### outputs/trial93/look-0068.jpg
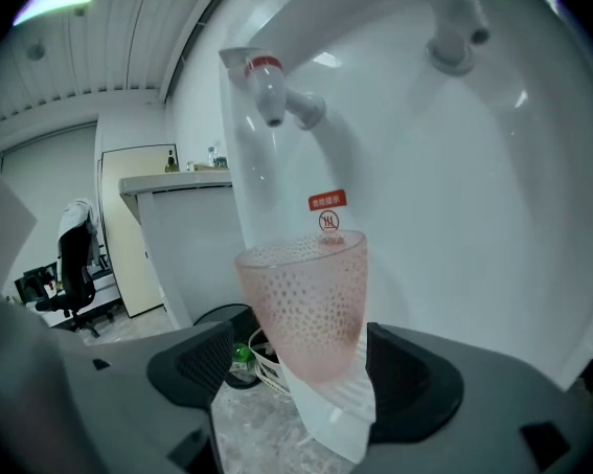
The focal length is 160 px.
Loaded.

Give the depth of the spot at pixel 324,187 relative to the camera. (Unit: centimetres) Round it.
I'd estimate 11 centimetres.
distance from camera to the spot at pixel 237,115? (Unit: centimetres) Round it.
It's 13 centimetres away.
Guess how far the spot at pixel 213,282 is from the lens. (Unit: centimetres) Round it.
About 56 centimetres from the camera.
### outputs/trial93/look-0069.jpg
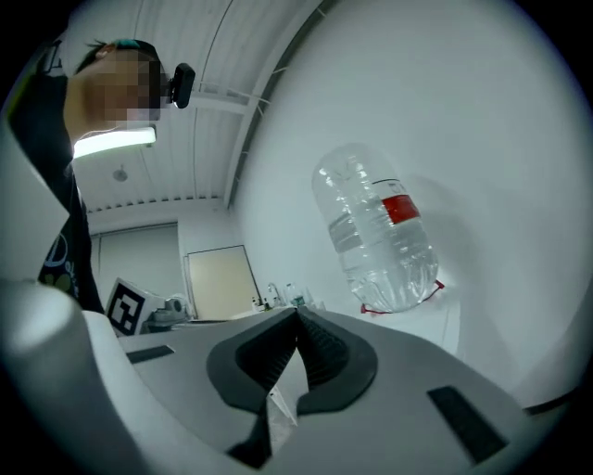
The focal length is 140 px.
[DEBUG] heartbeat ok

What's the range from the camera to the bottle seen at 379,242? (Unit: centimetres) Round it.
It's roughly 27 centimetres from the lens.
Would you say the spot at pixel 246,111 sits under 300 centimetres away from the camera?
Yep.
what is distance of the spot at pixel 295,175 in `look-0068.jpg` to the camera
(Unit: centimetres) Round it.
It's 13 centimetres away.
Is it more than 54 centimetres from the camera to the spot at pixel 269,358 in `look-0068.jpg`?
Nope.
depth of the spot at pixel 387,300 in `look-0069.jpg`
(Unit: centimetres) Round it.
The depth is 26 centimetres.
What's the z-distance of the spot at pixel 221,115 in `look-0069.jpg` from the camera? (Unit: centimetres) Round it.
Looks like 122 centimetres.
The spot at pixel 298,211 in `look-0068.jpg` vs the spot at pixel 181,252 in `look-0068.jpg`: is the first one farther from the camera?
Nope.
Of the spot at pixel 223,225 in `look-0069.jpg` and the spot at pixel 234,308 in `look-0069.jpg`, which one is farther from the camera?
The spot at pixel 223,225 in `look-0069.jpg` lies farther out.
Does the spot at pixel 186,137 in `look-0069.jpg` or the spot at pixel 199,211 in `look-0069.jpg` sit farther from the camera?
Probably the spot at pixel 199,211 in `look-0069.jpg`.
